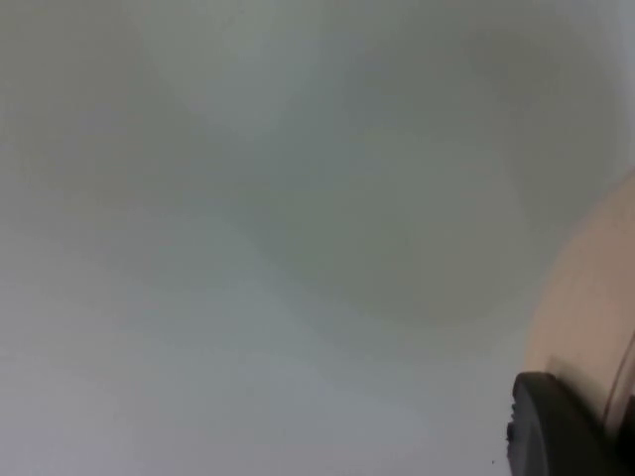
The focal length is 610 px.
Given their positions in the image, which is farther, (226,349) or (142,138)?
(226,349)

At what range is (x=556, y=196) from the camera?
0.24m

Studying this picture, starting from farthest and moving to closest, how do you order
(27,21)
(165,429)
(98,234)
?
(165,429) > (98,234) > (27,21)

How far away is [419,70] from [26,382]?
0.597 feet

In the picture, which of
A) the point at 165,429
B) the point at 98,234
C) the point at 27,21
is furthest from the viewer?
the point at 165,429

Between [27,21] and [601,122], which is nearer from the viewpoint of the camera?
[27,21]

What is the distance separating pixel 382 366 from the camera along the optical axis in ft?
0.81

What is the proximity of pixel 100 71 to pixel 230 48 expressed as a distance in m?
0.04

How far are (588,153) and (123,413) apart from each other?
205 millimetres

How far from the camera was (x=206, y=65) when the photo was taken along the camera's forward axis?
0.21 metres

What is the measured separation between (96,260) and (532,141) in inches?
6.60

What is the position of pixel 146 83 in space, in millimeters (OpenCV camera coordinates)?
(-58, -55, 205)

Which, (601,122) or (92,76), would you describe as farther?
(601,122)

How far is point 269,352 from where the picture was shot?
236mm

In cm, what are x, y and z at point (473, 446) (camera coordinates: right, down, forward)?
(6.5, 8.4, 26.0)

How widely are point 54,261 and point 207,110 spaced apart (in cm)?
7.6

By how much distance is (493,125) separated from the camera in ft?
0.76

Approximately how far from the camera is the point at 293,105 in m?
0.22

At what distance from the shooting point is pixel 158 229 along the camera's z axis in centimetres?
21.9

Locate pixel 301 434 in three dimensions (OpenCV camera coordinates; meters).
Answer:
(-0.008, 0.075, 0.246)

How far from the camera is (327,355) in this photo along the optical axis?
9.47 inches

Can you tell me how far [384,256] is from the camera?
0.23 meters

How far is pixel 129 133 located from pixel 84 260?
0.05 meters
